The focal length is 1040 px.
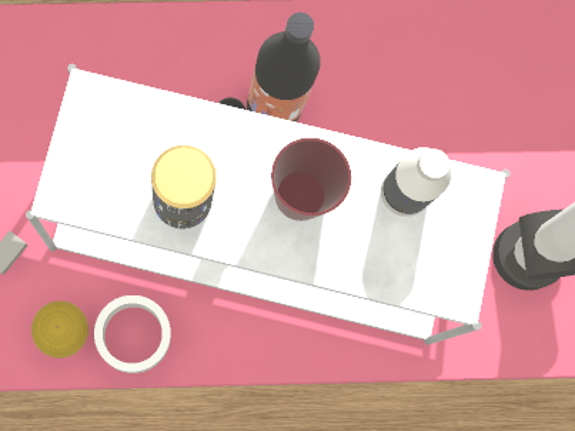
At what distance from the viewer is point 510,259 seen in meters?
1.394

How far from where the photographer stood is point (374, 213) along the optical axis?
1.188 metres

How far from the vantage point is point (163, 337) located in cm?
131.2

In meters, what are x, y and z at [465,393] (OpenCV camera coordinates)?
(0.386, 0.387, 2.323)

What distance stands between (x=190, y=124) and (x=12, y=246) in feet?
1.083

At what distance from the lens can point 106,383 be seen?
134.0 centimetres

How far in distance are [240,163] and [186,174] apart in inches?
5.67

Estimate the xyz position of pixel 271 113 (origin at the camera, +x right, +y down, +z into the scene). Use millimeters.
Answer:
(-20, -131, 1343)

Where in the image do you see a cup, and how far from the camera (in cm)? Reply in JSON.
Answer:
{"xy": [310, 179], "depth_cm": 118.3}

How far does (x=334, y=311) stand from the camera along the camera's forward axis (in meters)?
1.377

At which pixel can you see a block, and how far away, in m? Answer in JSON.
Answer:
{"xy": [6, 253], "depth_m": 1.341}

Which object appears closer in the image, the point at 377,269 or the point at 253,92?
the point at 377,269

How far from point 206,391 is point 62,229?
3.221ft

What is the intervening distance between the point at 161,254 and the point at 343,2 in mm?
442

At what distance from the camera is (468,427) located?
231.0 cm

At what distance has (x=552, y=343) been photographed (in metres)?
1.415

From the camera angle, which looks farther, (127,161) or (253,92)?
(253,92)

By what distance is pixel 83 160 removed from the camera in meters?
1.163

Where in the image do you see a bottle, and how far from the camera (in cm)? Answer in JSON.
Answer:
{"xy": [415, 181], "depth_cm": 108.4}
